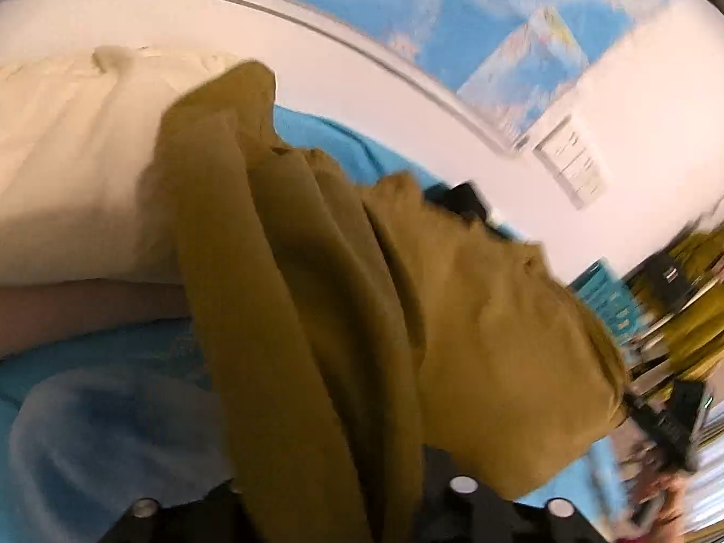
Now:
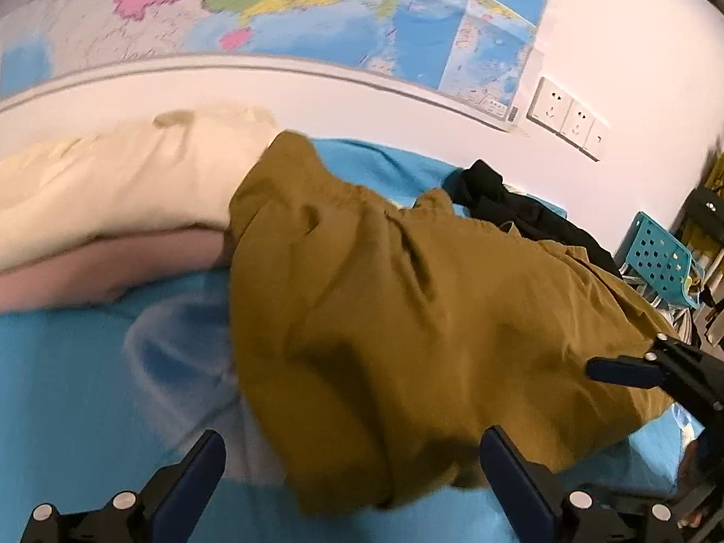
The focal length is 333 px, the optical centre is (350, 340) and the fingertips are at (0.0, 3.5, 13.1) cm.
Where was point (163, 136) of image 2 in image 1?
[84, 87]
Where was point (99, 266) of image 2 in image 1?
out of view
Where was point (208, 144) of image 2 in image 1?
[137, 112]
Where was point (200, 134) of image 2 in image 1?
[133, 90]
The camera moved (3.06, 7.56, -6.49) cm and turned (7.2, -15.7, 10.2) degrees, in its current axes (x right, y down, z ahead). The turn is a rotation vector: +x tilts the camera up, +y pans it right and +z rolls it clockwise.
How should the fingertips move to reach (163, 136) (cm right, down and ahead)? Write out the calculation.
Match in image 1: (84, 87)
Lens distortion: too large to triangulate
Estimated depth: about 18.9 cm
Right of the camera: about -14.4 cm
Down from the camera: about -15.7 cm
From the fingertips = (right, down, depth) - fingertips = (-14.4, -15.7, 18.9) - (0.0, 3.5, 13.1) = (-14.4, -19.2, 5.8) cm
Is that point where the fingertips would close? no
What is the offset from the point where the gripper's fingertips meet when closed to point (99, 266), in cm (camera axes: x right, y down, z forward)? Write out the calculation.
Match in image 1: out of view, so can't triangulate
Estimated depth: about 16.6 cm
Right of the camera: about -16.2 cm
Down from the camera: about -4.8 cm
From the fingertips = (right, down, depth) - fingertips = (-16.2, -4.8, 16.6) - (0.0, 3.5, 13.1) = (-16.2, -8.3, 3.5) cm
Is that point where the fingertips would close? no
